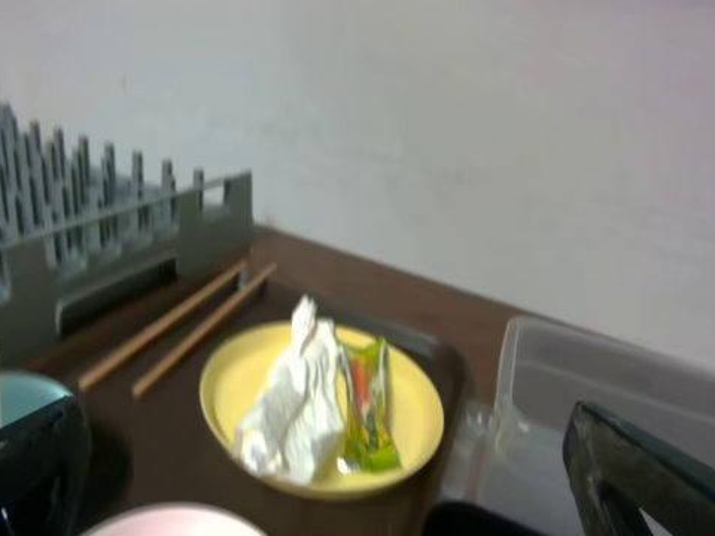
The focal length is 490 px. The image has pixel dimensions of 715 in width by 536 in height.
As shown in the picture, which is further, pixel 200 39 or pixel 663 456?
pixel 200 39

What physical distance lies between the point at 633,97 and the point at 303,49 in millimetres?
386

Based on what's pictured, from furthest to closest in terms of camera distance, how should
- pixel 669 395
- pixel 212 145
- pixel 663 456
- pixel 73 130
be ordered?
pixel 73 130
pixel 212 145
pixel 669 395
pixel 663 456

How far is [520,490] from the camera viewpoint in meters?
0.28

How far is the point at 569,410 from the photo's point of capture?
373mm

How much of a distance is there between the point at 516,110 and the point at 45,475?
57.0 centimetres

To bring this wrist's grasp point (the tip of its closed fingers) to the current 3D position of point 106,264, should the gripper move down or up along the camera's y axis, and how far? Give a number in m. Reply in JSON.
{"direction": "up", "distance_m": 0.038}

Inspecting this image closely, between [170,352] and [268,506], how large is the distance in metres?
0.18

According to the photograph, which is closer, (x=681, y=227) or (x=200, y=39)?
(x=681, y=227)

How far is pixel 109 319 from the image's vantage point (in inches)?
17.14

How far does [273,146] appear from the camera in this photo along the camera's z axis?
685 millimetres

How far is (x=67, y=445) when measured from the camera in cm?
8.2

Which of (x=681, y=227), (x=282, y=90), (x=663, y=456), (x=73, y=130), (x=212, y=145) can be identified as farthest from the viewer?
(x=73, y=130)

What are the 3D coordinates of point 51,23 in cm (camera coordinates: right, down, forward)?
(-51.9, -41.6, 77.2)

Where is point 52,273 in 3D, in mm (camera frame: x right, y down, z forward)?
(-253, 4, 380)

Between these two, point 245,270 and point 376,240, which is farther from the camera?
point 376,240

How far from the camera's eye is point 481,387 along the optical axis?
0.45 meters

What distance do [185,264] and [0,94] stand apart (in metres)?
0.68

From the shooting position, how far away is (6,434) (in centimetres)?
7.1

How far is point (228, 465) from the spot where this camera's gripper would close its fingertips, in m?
0.26

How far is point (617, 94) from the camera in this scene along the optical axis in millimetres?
513

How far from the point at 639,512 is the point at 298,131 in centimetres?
64.0

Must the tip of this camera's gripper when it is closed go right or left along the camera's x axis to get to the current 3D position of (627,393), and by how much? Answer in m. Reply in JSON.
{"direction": "right", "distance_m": 0.201}

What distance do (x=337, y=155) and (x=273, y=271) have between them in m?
0.18

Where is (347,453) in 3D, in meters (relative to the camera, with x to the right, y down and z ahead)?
(-0.008, 0.132, 0.344)

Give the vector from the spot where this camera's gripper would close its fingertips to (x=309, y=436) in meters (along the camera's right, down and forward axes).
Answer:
(-0.027, 0.086, 0.247)

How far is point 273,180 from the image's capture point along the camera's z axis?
0.70m
